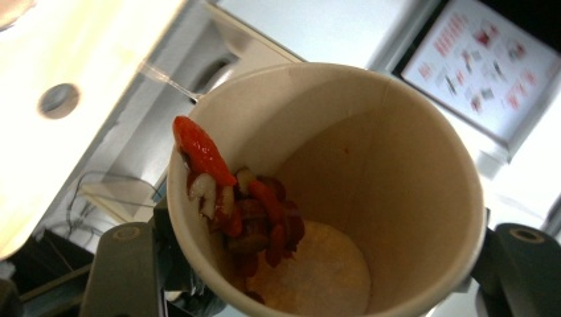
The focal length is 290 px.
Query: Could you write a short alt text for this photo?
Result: A tilted view into a pale cup with red and brown pieces clumped along one side.
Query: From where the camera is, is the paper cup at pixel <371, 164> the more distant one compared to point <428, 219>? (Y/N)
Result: Y.
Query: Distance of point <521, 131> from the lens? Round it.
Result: Approximately 1.3 meters.
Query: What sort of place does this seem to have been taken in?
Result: Indoors, with a screen and loose cables nearby
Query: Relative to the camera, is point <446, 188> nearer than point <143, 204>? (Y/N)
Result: Y.
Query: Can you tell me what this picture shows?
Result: A cream-colored cup between dark gripper fingers holds some glossy red and brownish bits, with a screen and a pale surface with a round hole blurred behind it.
